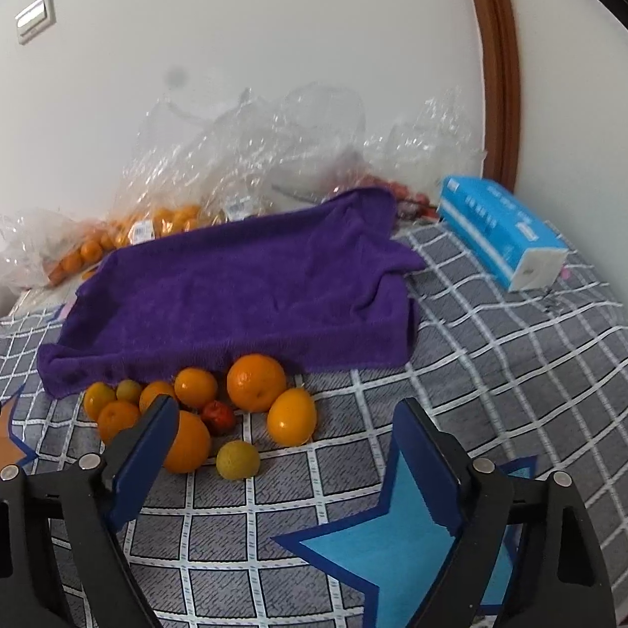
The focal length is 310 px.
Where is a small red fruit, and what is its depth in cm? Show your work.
Position in the image: (218, 417)
Endpoints: (209, 402), (228, 432)
Size in pixels = √((228 - 209)² + (432 - 402)²) = 36 px
Actual size ≈ 2.5 cm
Distance = focal length × actual size / size in pixels = 310 × 2.5 / 36 = 21.5 cm
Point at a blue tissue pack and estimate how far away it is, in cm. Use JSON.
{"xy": [501, 231], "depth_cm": 24.0}
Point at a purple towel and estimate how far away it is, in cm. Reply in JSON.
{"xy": [250, 285], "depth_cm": 32.2}
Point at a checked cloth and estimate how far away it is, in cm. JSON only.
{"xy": [506, 376], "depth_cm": 19.0}
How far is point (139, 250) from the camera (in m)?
0.379
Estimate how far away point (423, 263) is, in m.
0.259
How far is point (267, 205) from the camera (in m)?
0.396
